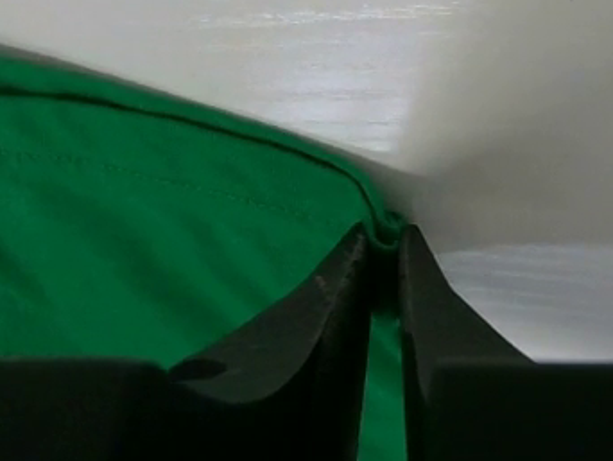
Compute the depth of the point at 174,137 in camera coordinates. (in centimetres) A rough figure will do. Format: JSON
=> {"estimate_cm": 15}
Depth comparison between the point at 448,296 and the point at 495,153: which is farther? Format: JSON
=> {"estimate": "point at 495,153"}
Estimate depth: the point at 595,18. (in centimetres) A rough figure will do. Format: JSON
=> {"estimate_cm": 10}
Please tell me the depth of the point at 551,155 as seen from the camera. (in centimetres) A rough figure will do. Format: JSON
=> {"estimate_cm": 12}
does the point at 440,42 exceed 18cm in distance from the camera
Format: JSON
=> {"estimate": false}
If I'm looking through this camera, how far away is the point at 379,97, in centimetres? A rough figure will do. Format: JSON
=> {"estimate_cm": 13}
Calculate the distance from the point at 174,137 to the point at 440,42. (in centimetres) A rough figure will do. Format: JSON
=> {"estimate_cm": 6}
